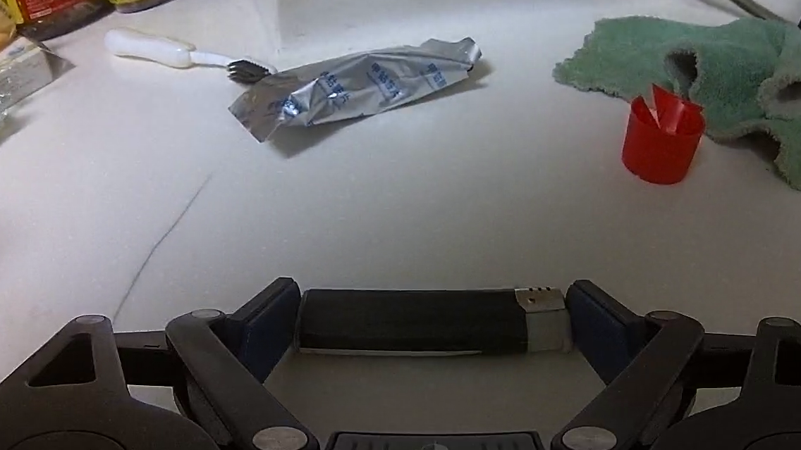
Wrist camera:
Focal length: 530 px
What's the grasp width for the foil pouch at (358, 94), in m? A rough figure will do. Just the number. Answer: 0.03
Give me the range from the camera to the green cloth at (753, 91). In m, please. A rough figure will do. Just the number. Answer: 0.25
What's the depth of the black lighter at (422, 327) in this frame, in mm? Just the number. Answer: 149
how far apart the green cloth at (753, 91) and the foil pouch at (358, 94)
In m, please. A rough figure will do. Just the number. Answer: 0.21
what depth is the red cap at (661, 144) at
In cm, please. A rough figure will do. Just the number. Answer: 21
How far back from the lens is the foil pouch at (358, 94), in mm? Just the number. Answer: 251
